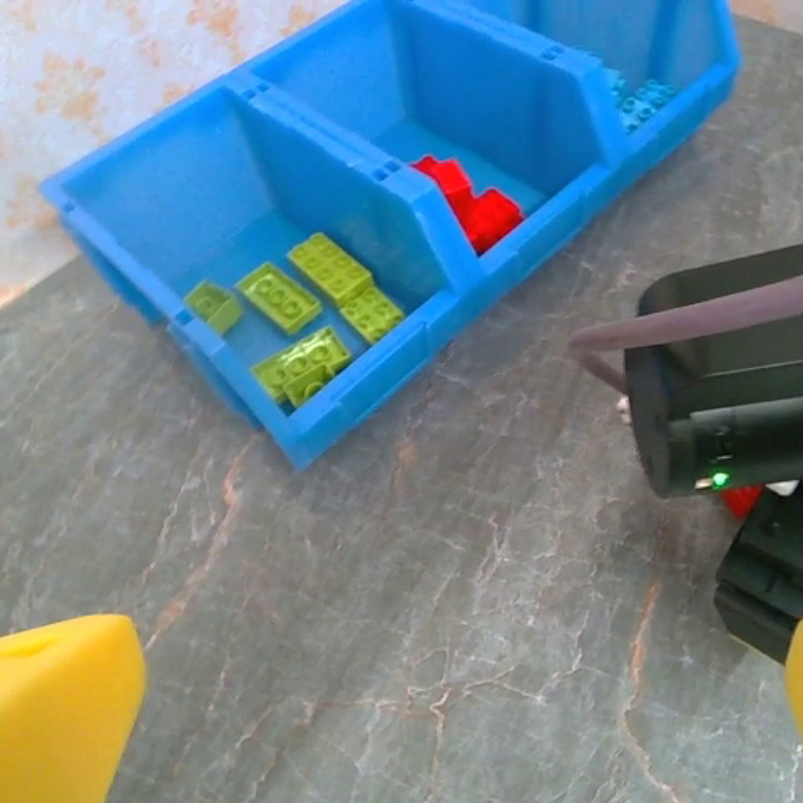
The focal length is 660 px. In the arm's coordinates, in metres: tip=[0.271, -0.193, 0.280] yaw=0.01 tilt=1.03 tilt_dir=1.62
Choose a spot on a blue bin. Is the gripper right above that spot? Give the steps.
Blue bin: pixel (300, 143)
Where the gripper would land: (504, 777)
Error right in the picture: about -0.115 m
Error up in the picture: about 0.354 m
Picture right, in the arm's axes = (cos(yaw), sin(yaw)) = (cos(0.01), sin(0.01)) = (1.000, 0.010)
Picture up, in the arm's axes = (-sin(yaw), cos(yaw)) = (-0.010, 1.000)
Move = error right * picture right + error up * picture up = -0.115 * (1.000, 0.010) + 0.354 * (-0.010, 1.000) = (-0.119, 0.353) m
Goal = tip + move = (0.271, -0.193) + (-0.119, 0.353) = (0.152, 0.160) m
Length of the move = sqrt((-0.119)^2 + 0.353^2) = 0.373 m
Lined up (within 0.02 m)? 0.373 >= 0.02, so no
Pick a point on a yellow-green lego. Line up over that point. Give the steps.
Yellow-green lego: pixel (288, 305)
Where the gripper would land: (504, 777)
Error right in the picture: about -0.142 m
Error up in the picture: about 0.296 m
Picture right, in the arm's axes = (cos(yaw), sin(yaw)) = (cos(0.01), sin(0.01)) = (1.000, 0.010)
Picture up, in the arm's axes = (-sin(yaw), cos(yaw)) = (-0.010, 1.000)
Move = error right * picture right + error up * picture up = -0.142 * (1.000, 0.010) + 0.296 * (-0.010, 1.000) = (-0.145, 0.295) m
Goal = tip + move = (0.271, -0.193) + (-0.145, 0.295) = (0.126, 0.102) m
Length of the move = sqrt((-0.145)^2 + 0.295^2) = 0.329 m
Lined up already (within 0.02 m)? 0.329 >= 0.02, so no
